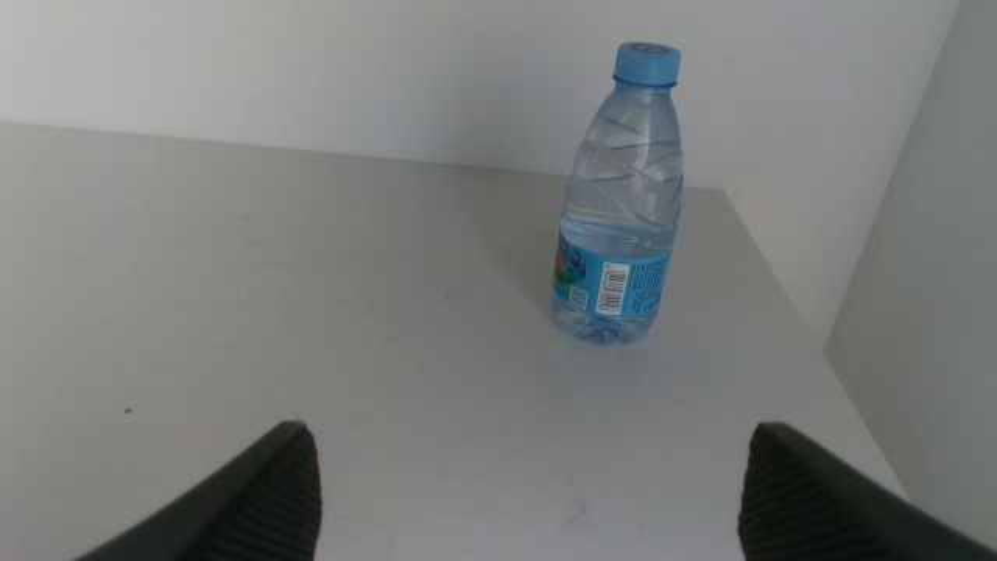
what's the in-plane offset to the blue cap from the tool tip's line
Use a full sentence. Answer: Getting the TCP in line with the blue cap takes 2.5 inches right and 2.0 inches up.
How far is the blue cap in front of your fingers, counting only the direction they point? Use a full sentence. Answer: Along the gripper's pointing direction, the blue cap lies ahead of the fingertips by 10.3 inches.
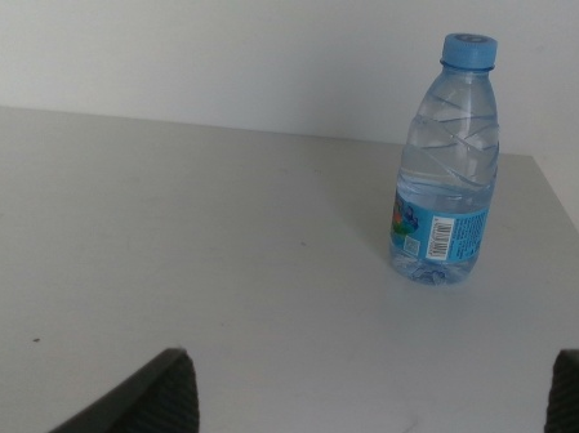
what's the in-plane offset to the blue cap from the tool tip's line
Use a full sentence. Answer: Getting the TCP in line with the blue cap takes 2.6 inches right and 2.0 inches up.
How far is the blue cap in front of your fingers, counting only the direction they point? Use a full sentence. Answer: Along the gripper's pointing direction, the blue cap lies ahead of the fingertips by 10.2 inches.
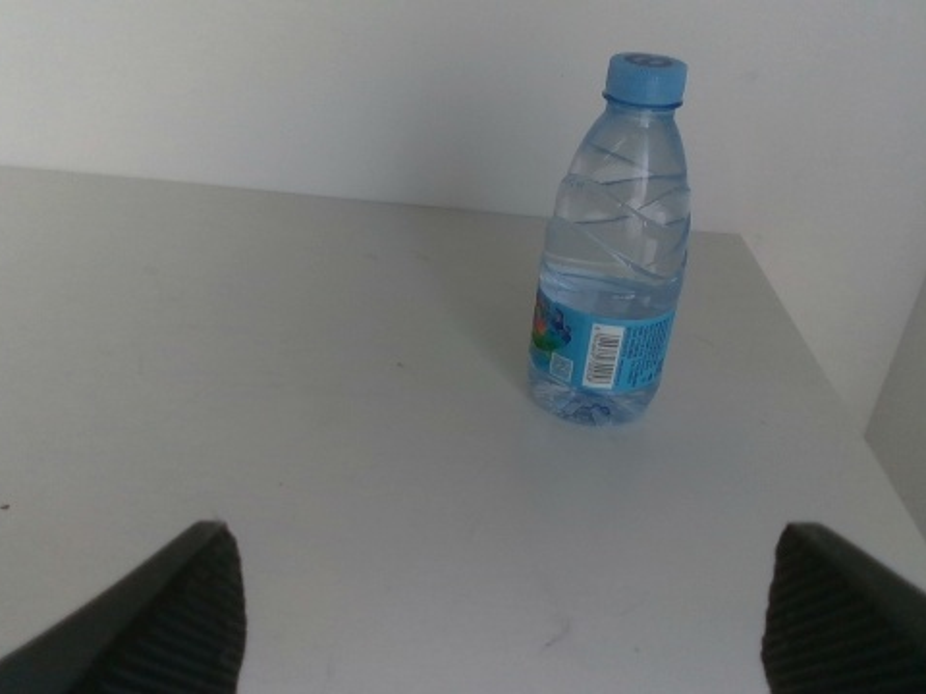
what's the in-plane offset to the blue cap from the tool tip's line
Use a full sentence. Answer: Getting the TCP in line with the blue cap takes 2.5 inches right and 2.0 inches up.
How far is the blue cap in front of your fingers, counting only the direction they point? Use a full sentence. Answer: Along the gripper's pointing direction, the blue cap lies ahead of the fingertips by 10.3 inches.
